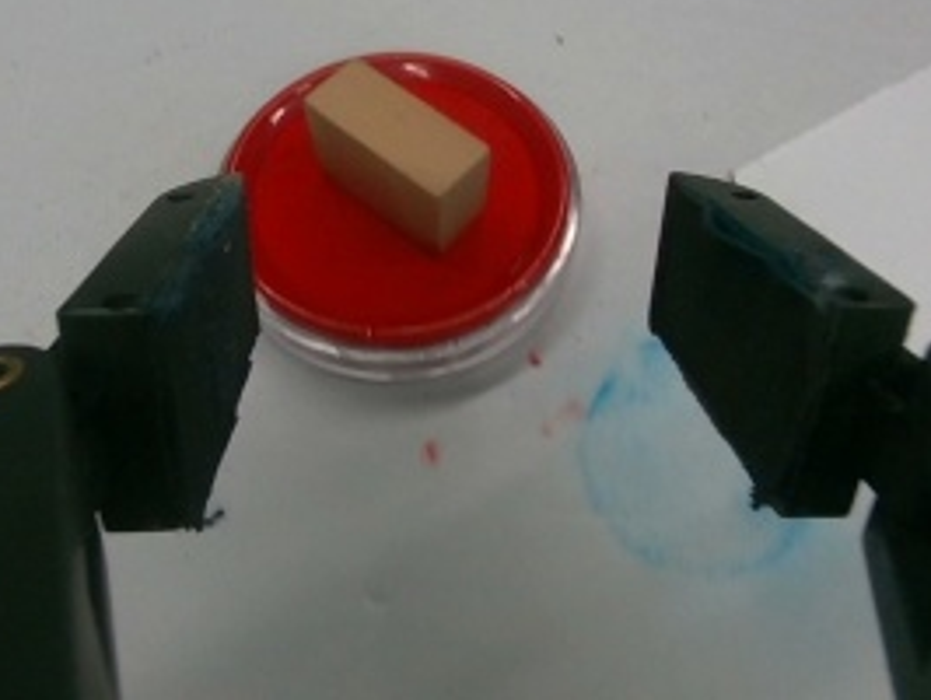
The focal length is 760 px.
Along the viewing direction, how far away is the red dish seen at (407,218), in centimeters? I'd estimate 15.1 cm.
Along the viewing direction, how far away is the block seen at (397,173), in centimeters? I'd estimate 14.0 cm.
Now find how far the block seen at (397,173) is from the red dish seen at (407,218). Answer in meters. Close to 0.013 m.
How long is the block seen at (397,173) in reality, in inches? Somewhere around 1.6 in.
